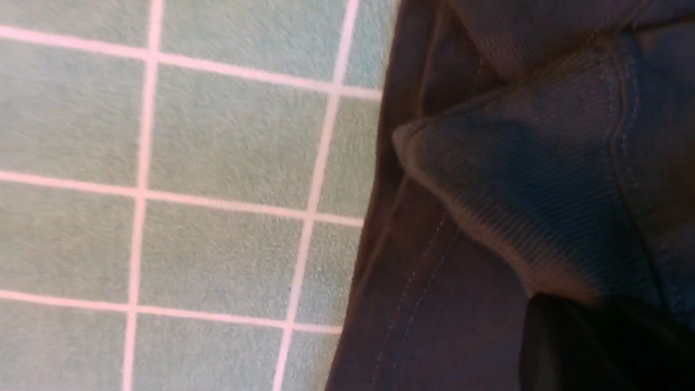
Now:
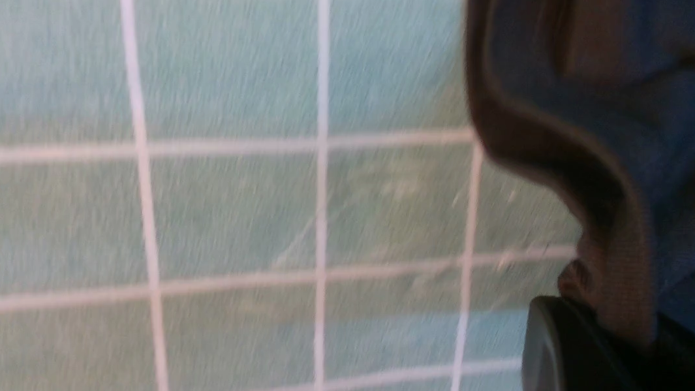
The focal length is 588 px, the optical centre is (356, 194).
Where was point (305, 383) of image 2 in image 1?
out of view
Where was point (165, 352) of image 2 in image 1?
out of view
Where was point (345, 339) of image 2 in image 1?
out of view
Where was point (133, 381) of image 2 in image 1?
out of view
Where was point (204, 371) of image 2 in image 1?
out of view
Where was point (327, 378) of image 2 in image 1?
out of view
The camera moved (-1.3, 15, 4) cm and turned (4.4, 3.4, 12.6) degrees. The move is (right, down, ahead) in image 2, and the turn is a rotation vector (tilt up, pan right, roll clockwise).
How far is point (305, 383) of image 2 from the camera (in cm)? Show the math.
Match in image 1: out of view, so can't triangulate
Estimated depth ≈ 19.5 cm
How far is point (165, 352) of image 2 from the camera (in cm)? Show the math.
Match in image 1: out of view, so can't triangulate
Estimated depth ≈ 18.0 cm
